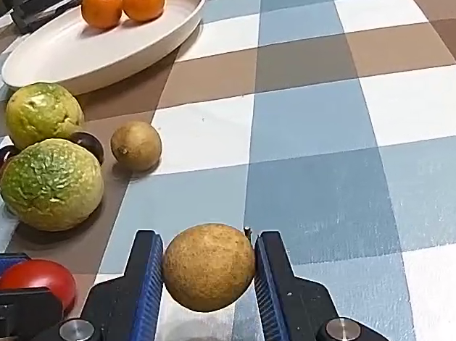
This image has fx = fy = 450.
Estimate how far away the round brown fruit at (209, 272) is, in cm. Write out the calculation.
Real span ≈ 2.5 cm
Opposite edges: (209, 223), (209, 312)
Apparent span = 312 - 223 = 89 px
Distance from the camera = focal length · real span / apparent span = 450 · 2.5 / 89 = 12.6 cm
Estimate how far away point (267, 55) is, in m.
0.33
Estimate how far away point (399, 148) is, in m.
0.22
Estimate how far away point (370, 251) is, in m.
0.17
